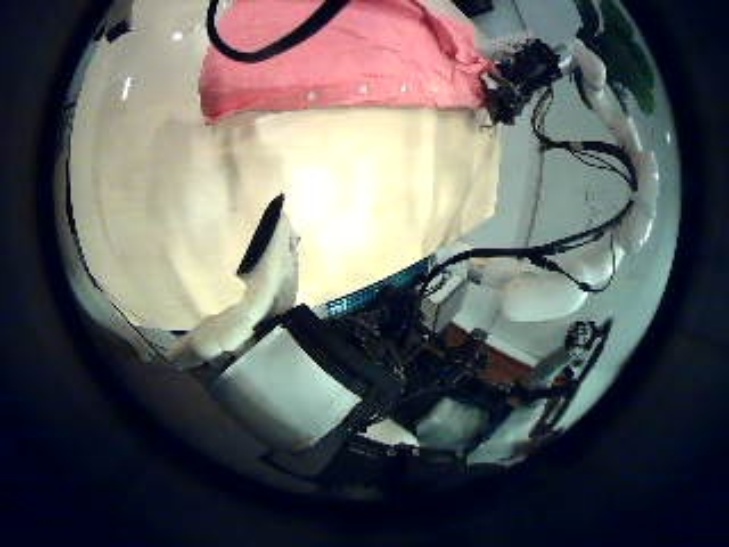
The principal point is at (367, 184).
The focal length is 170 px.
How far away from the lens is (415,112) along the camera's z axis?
297mm

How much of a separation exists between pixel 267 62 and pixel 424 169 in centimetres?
30.8

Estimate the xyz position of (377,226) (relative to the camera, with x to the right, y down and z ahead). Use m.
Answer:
(0.017, 0.071, 0.286)

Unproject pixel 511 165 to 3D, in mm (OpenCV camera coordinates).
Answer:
(910, -123, 881)

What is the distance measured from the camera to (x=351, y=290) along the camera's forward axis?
27.9 centimetres

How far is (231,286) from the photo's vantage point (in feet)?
0.553

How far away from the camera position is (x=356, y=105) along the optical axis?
0.757ft

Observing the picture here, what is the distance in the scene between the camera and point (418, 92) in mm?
276

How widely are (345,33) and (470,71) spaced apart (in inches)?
12.77

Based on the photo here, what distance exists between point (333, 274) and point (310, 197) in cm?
13.4

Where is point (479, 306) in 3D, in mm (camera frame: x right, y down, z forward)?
(955, 1037, 1091)

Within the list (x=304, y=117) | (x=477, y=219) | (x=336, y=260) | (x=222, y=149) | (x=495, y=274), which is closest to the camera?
(x=222, y=149)

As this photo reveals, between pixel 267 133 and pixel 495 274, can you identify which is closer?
pixel 267 133

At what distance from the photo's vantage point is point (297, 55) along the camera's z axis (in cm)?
16.5

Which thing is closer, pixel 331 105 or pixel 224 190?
pixel 224 190

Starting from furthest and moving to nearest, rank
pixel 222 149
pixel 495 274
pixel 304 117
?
pixel 495 274
pixel 304 117
pixel 222 149

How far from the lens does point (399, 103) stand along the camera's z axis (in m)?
0.267

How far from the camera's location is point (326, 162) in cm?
22.3

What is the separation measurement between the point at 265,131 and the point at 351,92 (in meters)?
0.122

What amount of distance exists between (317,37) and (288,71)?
6.9cm

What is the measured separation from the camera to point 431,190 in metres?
0.354

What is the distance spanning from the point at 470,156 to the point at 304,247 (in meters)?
0.464
